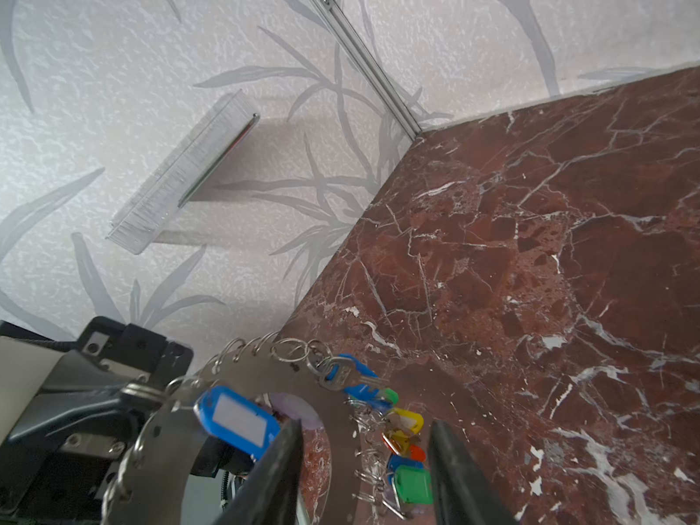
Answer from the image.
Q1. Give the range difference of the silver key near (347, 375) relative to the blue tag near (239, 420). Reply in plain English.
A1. My estimate is 0.8 in.

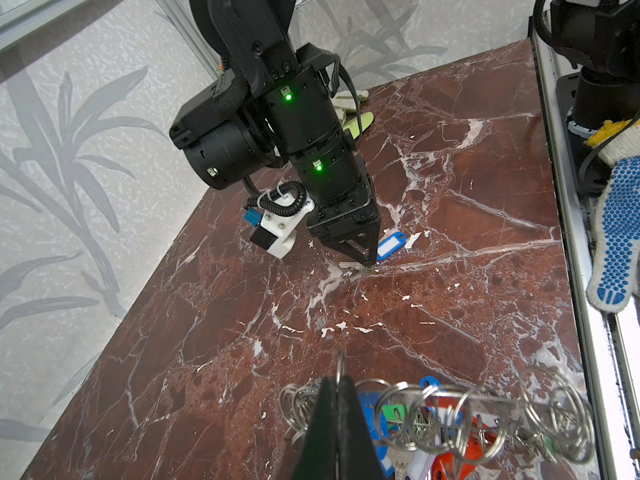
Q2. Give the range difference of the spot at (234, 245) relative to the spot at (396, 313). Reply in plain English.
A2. My estimate is 8.9 in.

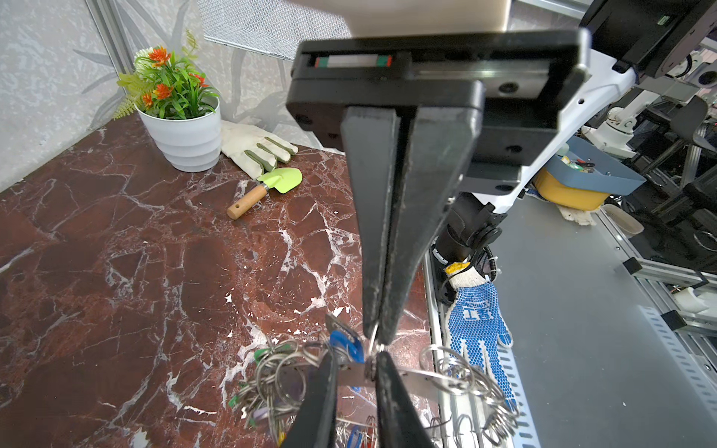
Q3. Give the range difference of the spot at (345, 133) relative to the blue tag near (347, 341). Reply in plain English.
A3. My estimate is -0.9 in.

